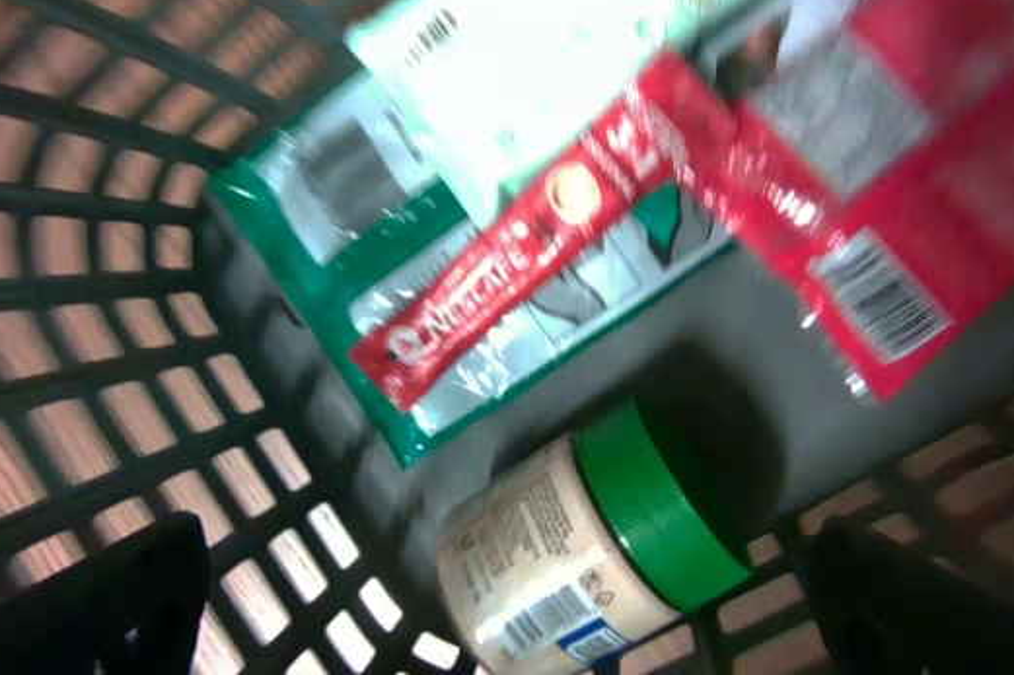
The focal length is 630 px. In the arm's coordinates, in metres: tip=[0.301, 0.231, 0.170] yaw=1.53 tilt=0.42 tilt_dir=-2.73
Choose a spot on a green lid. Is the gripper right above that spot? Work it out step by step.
Green lid: at (629, 454)
Spot straight below the gripper: (573, 386)
Offset right in the image ~ 0.020 m
Offset up in the image ~ -0.010 m
Image right, in the arm's axes = (cos(yaw), sin(yaw)) = (cos(1.53), sin(1.53)) = (0.041, 0.999)
Image up, in the arm's axes = (-sin(yaw), cos(yaw)) = (-0.999, 0.041)
Move = offset right * image right + offset up * image up = 0.020 * (0.041, 0.999) + (-0.010) * (-0.999, 0.041) = (0.011, 0.020) m
New position = tip + move = (0.301, 0.231) + (0.011, 0.020) = (0.312, 0.251) m
Distance to move = sqrt(0.011**2 + 0.020**2) = 0.023 m
Lined up (within 0.02 m)? 0.023 >= 0.02, so no
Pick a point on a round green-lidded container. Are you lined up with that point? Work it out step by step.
Round green-lidded container: at (582, 551)
Spot straight below the gripper: (573, 386)
Offset right in the image ~ 0.009 m
Offset up in the image ~ -0.038 m
Image right, in the arm's axes = (cos(yaw), sin(yaw)) = (cos(1.53), sin(1.53)) = (0.041, 0.999)
Image up, in the arm's axes = (-sin(yaw), cos(yaw)) = (-0.999, 0.041)
Move = offset right * image right + offset up * image up = 0.009 * (0.041, 0.999) + (-0.038) * (-0.999, 0.041) = (0.038, 0.007) m
New position = tip + move = (0.301, 0.231) + (0.038, 0.007) = (0.339, 0.238) m
Distance to move = sqrt(0.038**2 + 0.007**2) = 0.039 m
Lined up (within 0.02 m)? 0.039 >= 0.02, so no
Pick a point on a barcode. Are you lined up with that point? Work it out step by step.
Barcode: at (884, 302)
Spot straight below the gripper: (573, 386)
Offset right in the image ~ 0.098 m
Offset up in the image ~ 0.035 m
Image right, in the arm's axes = (cos(yaw), sin(yaw)) = (cos(1.53), sin(1.53)) = (0.041, 0.999)
Image up, in the arm's axes = (-sin(yaw), cos(yaw)) = (-0.999, 0.041)
Move = offset right * image right + offset up * image up = 0.098 * (0.041, 0.999) + 0.035 * (-0.999, 0.041) = (-0.031, 0.099) m
New position = tip + move = (0.301, 0.231) + (-0.031, 0.099) = (0.270, 0.330) m
Distance to move = sqrt((-0.031)**2 + 0.099**2) = 0.104 m
Lined up (within 0.02 m)? 0.104 >= 0.02, so no
